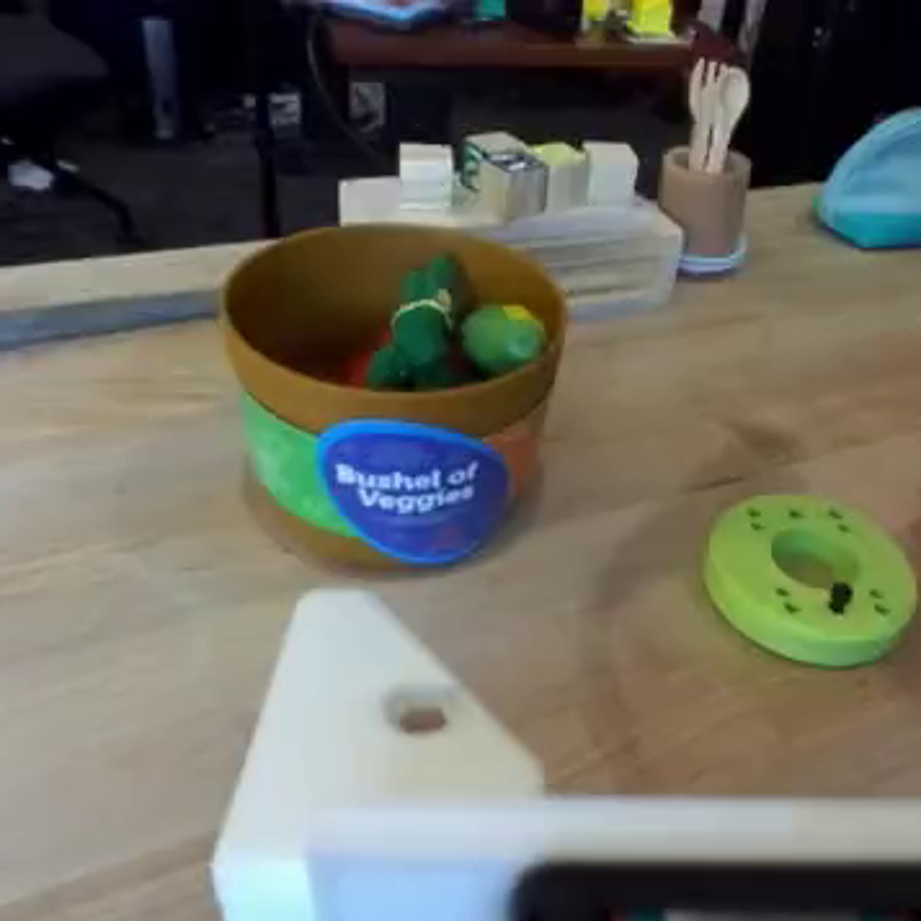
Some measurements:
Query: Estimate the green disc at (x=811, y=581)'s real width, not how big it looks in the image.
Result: roughly 0.086m
